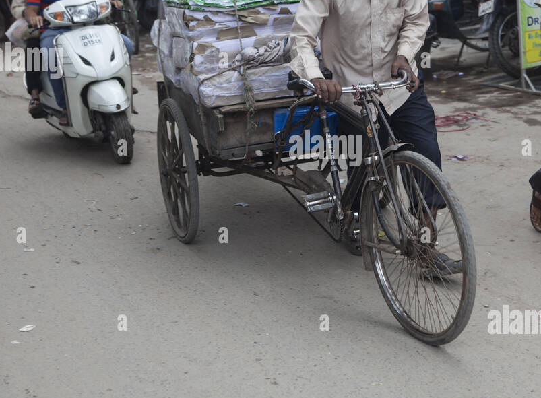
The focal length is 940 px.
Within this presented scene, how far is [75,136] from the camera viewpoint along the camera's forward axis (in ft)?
25.3

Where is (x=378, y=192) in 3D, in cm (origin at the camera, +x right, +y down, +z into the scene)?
(48, -3, 411)

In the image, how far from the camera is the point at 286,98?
4771 mm

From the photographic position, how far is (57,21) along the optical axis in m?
7.33

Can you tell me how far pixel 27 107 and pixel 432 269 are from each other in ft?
22.9

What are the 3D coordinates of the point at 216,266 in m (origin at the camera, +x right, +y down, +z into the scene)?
(-0.29, 0.37, 5.16)

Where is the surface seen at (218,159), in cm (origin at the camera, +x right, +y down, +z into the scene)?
(-29, -22, 521)

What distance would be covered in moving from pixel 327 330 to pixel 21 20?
482 centimetres

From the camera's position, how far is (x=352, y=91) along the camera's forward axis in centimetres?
402

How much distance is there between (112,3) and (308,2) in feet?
12.6

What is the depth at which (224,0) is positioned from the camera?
493 cm

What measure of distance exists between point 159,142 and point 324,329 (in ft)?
6.89

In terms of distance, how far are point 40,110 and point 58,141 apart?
42 cm

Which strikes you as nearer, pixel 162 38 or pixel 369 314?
pixel 369 314

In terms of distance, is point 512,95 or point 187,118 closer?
point 187,118

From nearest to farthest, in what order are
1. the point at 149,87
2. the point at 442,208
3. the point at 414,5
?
the point at 442,208, the point at 414,5, the point at 149,87

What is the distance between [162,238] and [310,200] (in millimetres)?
1448

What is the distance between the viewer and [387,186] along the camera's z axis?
400 centimetres

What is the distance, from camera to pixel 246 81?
15.5 feet

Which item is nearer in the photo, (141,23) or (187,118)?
(187,118)

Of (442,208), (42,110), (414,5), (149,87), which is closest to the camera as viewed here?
(442,208)

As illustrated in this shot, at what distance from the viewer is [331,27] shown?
4544 mm

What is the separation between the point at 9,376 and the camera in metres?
4.03
